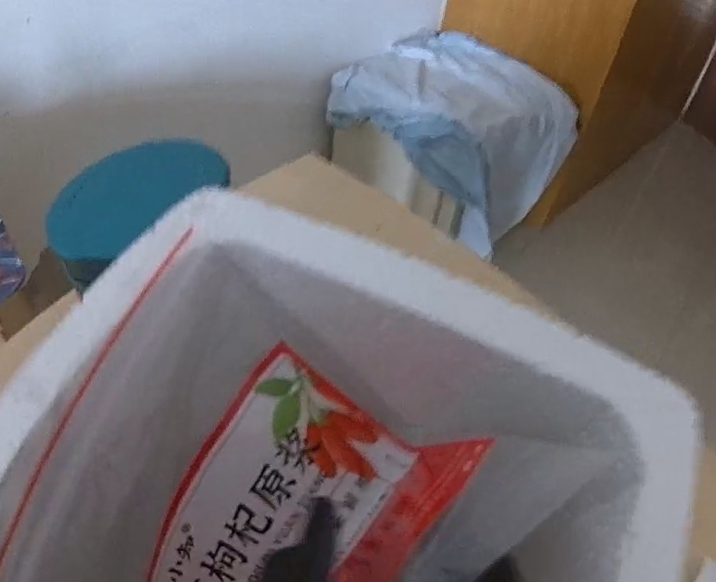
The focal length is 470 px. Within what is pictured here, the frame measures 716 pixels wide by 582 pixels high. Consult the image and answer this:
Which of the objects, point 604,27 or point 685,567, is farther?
point 604,27

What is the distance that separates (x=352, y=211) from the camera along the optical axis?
39.9cm

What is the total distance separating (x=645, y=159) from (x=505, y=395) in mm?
2719

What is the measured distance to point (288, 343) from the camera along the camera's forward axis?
0.15 metres

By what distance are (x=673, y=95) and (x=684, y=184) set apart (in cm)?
57.4

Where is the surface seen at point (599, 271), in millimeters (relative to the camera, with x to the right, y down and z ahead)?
(845, -103, 1506)

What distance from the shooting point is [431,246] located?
37.5 cm

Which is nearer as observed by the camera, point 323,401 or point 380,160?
point 323,401

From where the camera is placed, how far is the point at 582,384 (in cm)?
11.2

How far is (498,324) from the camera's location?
12.2 centimetres

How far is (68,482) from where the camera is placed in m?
0.10

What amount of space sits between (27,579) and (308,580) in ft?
0.27

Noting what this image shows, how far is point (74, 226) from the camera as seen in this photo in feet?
0.56

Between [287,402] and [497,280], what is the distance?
0.836 ft

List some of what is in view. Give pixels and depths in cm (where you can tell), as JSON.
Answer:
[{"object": "foam box", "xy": [3, 483], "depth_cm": 8.3}, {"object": "bag", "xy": [308, 483]}]

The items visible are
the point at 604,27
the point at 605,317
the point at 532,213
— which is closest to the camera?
the point at 604,27

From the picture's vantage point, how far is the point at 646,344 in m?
1.31

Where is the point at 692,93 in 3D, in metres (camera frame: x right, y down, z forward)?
(2.407, -1.660, 2.635)
